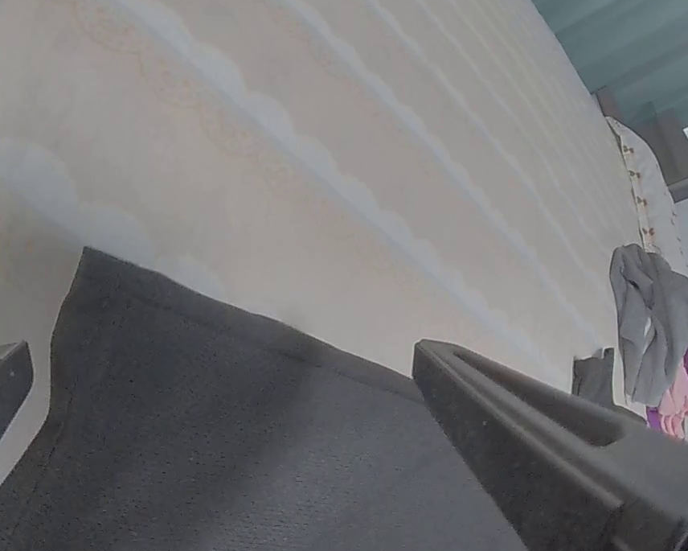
What is the distance between the camera and the spot at pixel (317, 36)?
19.8 cm
What is the distance between the camera and the spot at pixel (575, 129)?
72.3 cm
What is the distance between the camera and the spot at pixel (321, 31)?
20.3 cm
What is the distance between the camera and the spot at pixel (180, 445)?
10.8 cm
